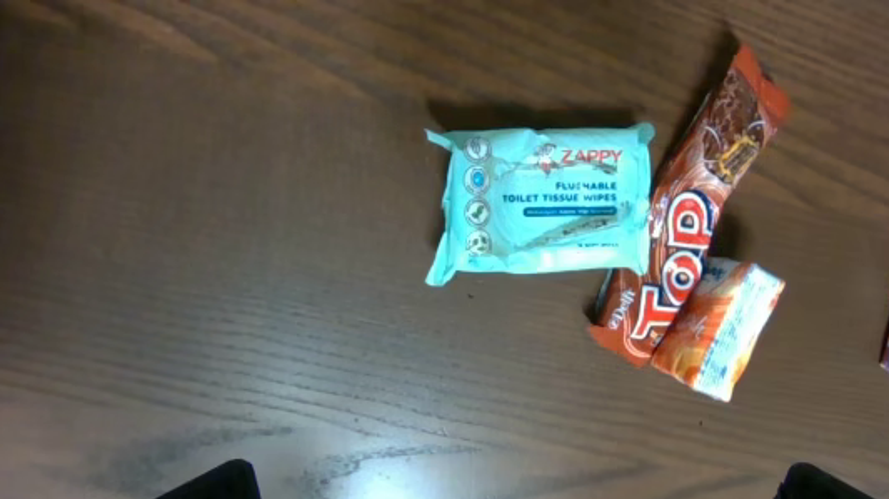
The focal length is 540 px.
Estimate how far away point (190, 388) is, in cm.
28.3
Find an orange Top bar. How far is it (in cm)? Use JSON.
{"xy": [694, 217], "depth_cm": 29.7}
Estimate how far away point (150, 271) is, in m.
0.270
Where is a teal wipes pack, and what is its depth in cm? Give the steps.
Position in the image: (539, 199)
Opposite edges: (443, 208), (648, 200)
Size in the image = √((648 - 443)² + (208 - 200)²) = 205 px
Real size ≈ 10.8 cm
Distance from the camera = focal length · real size / size in the image = 540 · 10.8 / 205 = 28.4 cm
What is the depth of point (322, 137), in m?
0.276
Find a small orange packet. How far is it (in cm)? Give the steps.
Position in the image: (719, 326)
Opposite edges: (687, 385), (746, 263)
Size in the image = √((746 - 687)² + (385 - 263)²) = 136 px
Real size ≈ 7.1 cm
Distance from the camera = focal length · real size / size in the image = 540 · 7.1 / 136 = 28.2 cm
